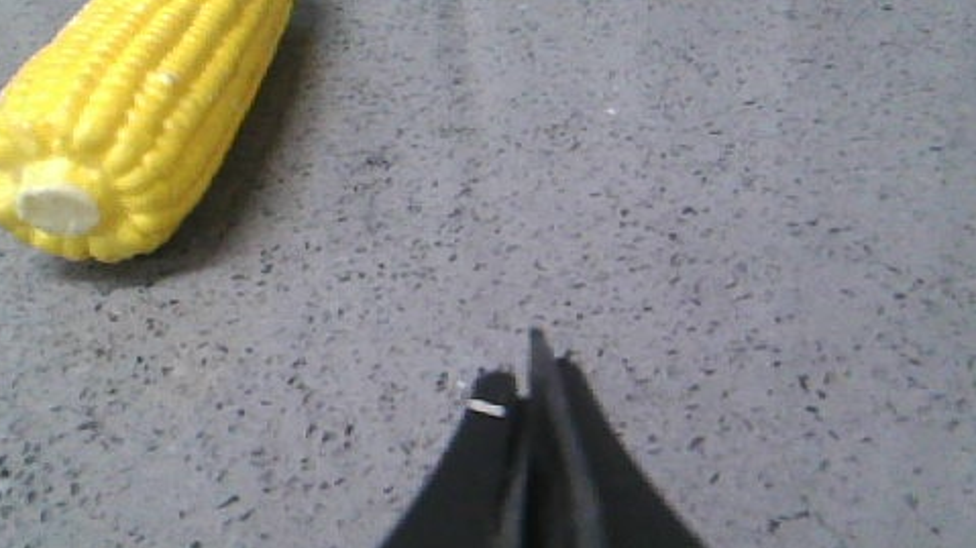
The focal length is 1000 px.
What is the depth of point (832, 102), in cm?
27.3
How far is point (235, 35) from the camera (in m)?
0.27
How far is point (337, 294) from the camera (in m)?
0.23
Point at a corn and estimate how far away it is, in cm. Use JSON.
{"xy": [106, 133], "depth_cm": 22.1}
